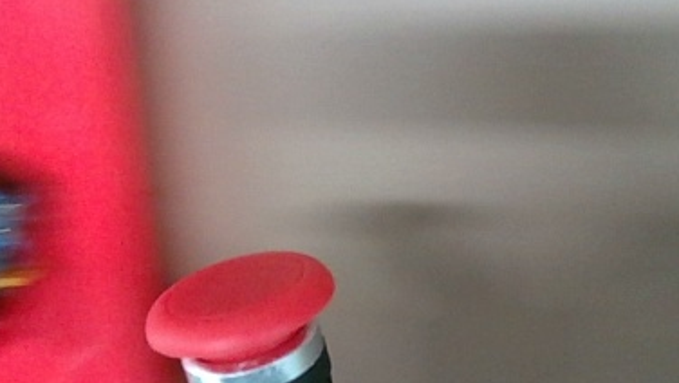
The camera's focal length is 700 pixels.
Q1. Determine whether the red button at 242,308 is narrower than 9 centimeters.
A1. yes

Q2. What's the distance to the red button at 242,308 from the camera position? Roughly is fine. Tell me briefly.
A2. Somewhere near 14 centimeters.

